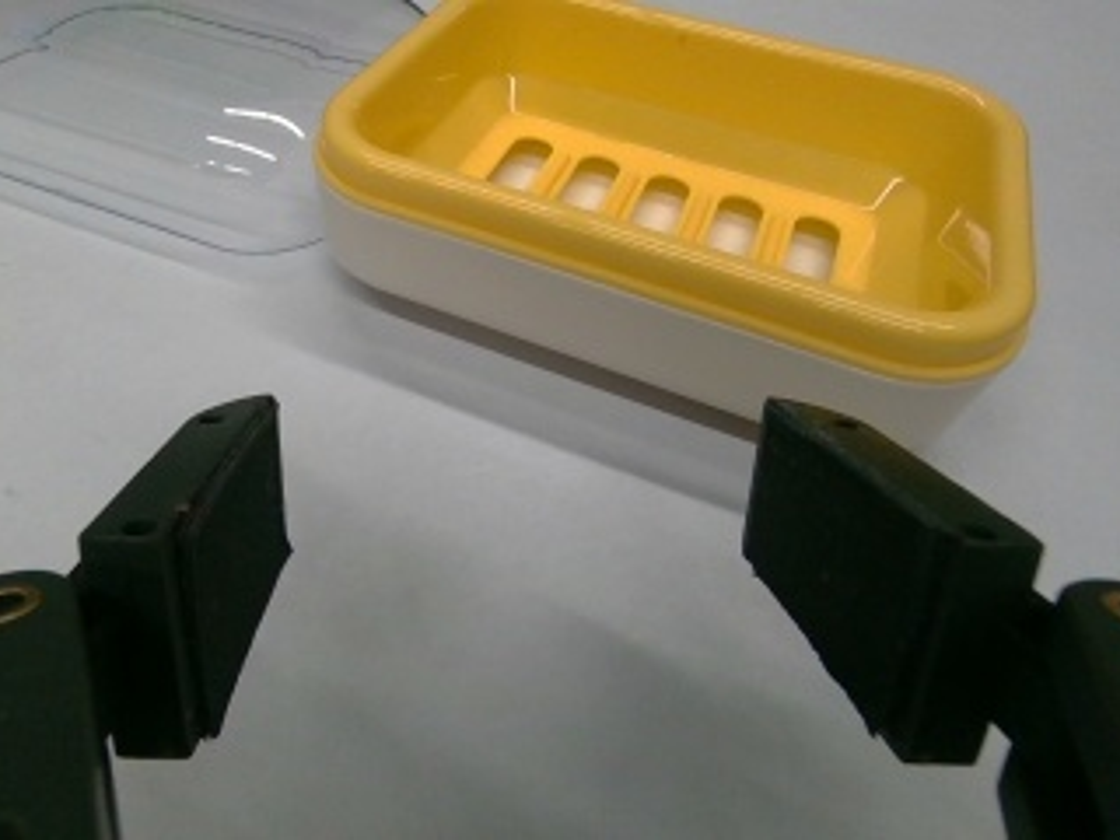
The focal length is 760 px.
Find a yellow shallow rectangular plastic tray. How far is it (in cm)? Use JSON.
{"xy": [624, 176], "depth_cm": 18.4}
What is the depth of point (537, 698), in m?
0.11
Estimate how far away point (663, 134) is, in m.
0.19
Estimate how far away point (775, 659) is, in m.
0.12
